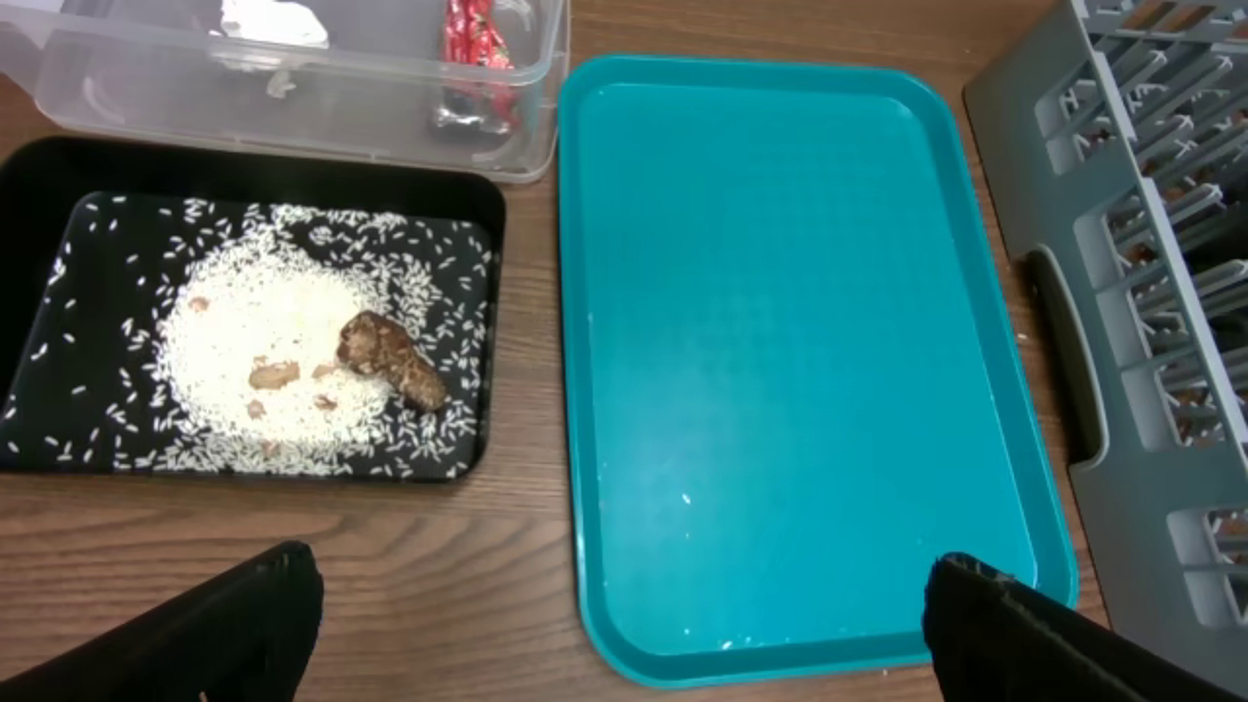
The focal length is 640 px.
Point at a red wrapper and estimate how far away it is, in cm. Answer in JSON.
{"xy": [472, 30], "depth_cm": 41.9}
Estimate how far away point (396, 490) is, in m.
0.35
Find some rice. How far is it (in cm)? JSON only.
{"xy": [256, 361], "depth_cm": 35.7}
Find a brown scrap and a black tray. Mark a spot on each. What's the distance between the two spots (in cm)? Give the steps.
Brown scrap: pixel (392, 355), depth ≈ 34.5 cm
Black tray: pixel (39, 195), depth ≈ 35.2 cm
Difference in the image plane ≈ 22.1 cm
Depth difference = 35.2 − 34.5 = 0.7 cm
Total distance = √(difference in the image plane² + depth difference²) = √(22.1² + 0.7²) = 22.1 cm
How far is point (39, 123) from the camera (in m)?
0.39
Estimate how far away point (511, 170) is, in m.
0.42
